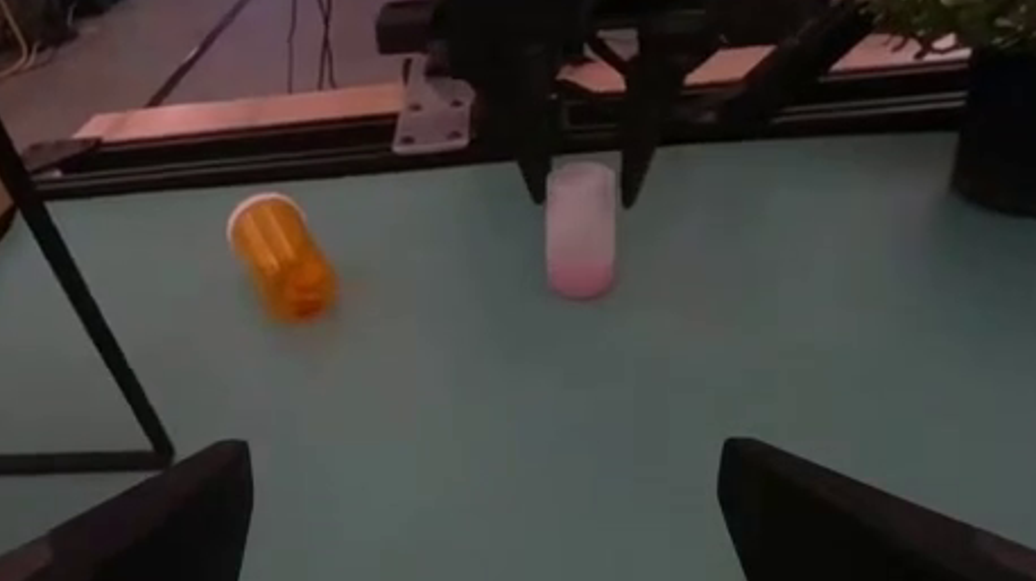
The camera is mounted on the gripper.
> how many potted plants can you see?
there's one potted plant.
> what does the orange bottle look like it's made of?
it looks like it's made of see-through plastic.
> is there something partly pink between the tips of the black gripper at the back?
yes, a pale container with a pink bottom is between them.
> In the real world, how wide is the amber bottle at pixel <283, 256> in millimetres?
It's about 39 mm across.
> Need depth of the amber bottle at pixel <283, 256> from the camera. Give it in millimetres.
Roughly 372 mm from the viewpoint.
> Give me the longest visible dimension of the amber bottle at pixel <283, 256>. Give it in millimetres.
75 mm or so.
